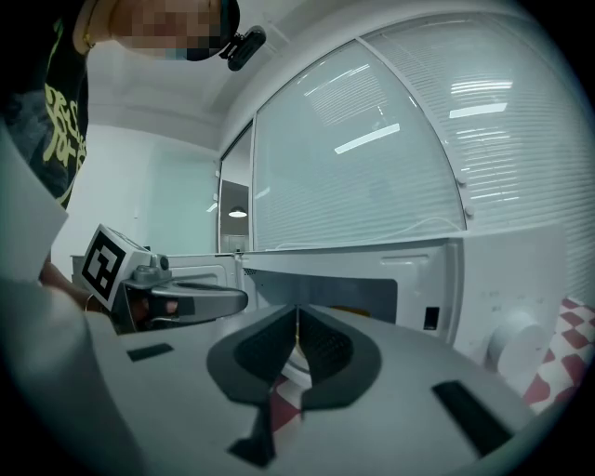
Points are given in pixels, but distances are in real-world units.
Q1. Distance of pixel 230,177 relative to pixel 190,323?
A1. Straight-line distance, pixel 190,323 to pixel 230,177: 2010 mm.

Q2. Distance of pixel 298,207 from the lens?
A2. Pixel 298,207 lies at roughly 687 mm from the camera.

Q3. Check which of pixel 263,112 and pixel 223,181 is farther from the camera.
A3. Comparing pixel 223,181 and pixel 263,112, the more distant object is pixel 223,181.

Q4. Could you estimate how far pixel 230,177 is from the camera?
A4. Pixel 230,177 lies at roughly 1712 mm from the camera.

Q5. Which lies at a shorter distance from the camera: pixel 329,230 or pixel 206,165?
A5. Of pixel 329,230 and pixel 206,165, the lower depth value goes to pixel 329,230.

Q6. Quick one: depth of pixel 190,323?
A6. The range from the camera to pixel 190,323 is 102 mm.

